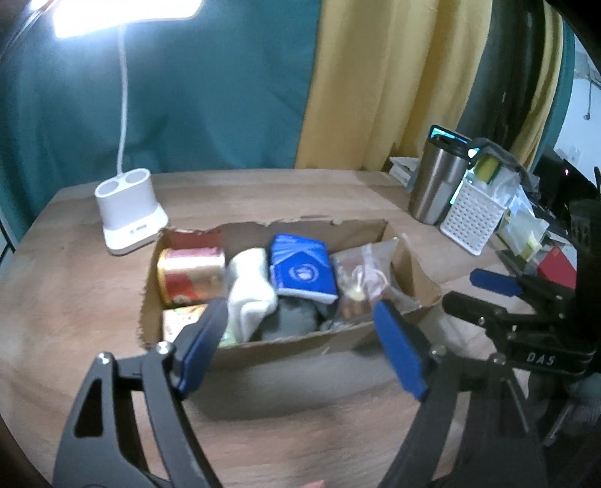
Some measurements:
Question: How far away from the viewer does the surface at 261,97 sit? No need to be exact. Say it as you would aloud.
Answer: Fourteen inches

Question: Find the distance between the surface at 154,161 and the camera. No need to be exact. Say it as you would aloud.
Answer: Fifteen inches

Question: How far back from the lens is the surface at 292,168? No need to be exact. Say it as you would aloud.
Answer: Twenty inches

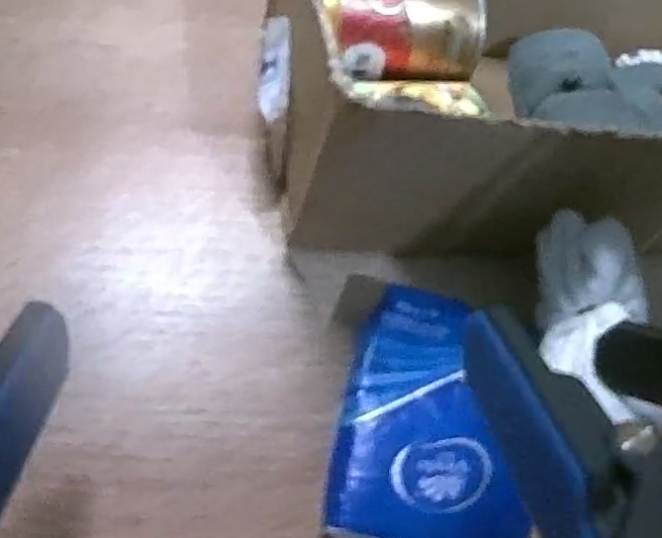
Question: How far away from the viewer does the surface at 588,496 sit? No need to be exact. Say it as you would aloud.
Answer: Three inches

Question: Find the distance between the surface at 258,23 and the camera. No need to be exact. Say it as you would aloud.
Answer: Ten inches

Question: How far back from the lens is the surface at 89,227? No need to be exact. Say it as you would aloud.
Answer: Seven inches

